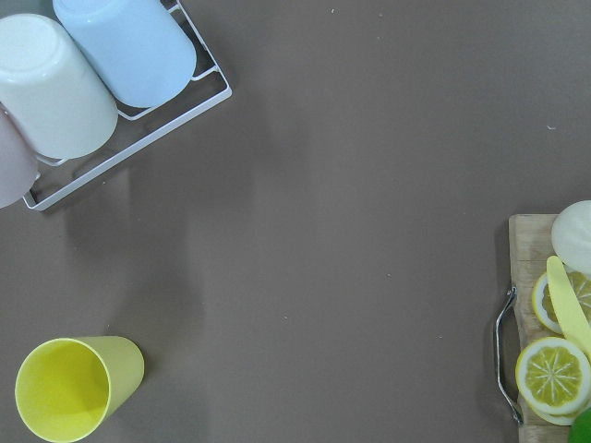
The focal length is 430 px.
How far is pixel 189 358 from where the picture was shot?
1.285ft

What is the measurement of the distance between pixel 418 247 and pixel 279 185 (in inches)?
5.52

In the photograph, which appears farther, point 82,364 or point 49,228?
point 49,228

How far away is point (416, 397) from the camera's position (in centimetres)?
37.1

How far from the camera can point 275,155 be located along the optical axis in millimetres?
410

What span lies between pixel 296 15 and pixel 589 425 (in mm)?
430

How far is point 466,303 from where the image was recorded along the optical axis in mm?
378

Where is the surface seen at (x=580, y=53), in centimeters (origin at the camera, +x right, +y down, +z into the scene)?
(26.5, -16.0, 39.8)

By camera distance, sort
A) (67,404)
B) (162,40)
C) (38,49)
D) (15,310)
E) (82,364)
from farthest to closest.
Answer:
(15,310) → (82,364) → (67,404) → (162,40) → (38,49)

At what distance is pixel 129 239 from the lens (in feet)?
1.35

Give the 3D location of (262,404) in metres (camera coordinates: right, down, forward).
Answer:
(-0.029, 0.160, 0.381)

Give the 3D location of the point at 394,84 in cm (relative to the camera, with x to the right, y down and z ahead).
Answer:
(9.4, -13.3, 40.9)

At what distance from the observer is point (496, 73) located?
1.320 ft

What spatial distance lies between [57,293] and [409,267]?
332 millimetres

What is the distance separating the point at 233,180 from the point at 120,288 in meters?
0.15

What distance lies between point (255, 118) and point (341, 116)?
3.26 inches

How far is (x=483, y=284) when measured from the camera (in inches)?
14.90

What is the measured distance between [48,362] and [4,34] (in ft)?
0.81

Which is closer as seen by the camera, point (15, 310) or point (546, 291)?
point (546, 291)

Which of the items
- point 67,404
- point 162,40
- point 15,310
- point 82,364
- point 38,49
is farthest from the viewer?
point 15,310

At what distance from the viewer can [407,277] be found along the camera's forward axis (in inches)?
15.15

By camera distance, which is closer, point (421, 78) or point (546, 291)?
point (546, 291)

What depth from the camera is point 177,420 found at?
38.5cm
